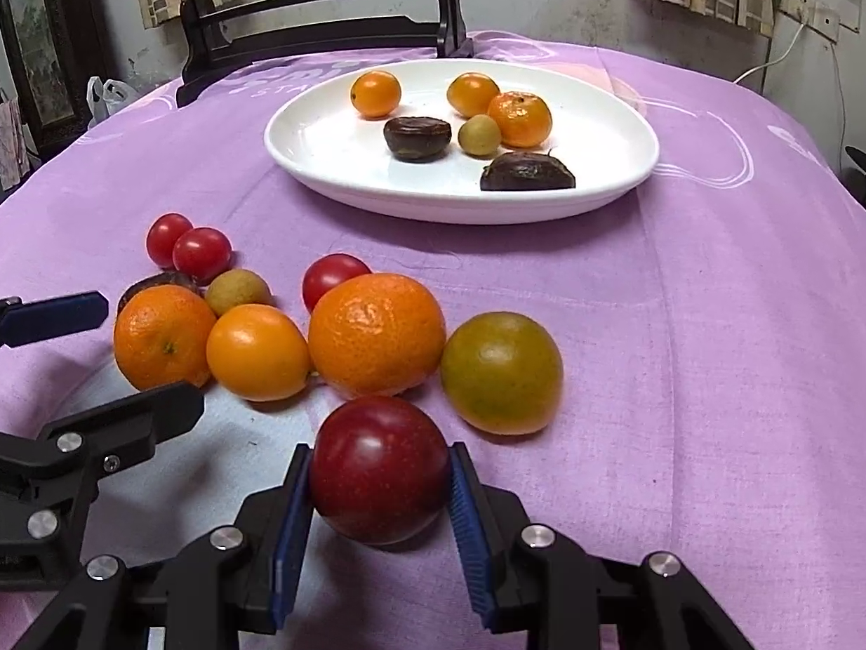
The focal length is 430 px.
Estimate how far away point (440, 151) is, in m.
0.252
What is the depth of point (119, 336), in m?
0.140
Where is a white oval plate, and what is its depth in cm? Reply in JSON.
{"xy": [600, 127], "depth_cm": 25.0}
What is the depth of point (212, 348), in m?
0.143
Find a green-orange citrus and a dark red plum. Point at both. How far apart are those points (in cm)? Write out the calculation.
Green-orange citrus: pixel (500, 373), depth ≈ 11.8 cm
Dark red plum: pixel (378, 469), depth ≈ 9.5 cm
Gap in the image plane ≈ 4.0 cm
Depth gap = 11.8 − 9.5 = 2.3 cm
Straight-line distance = √(gap in the image plane² + depth gap²) = √(4.0² + 2.3²) = 4.6 cm
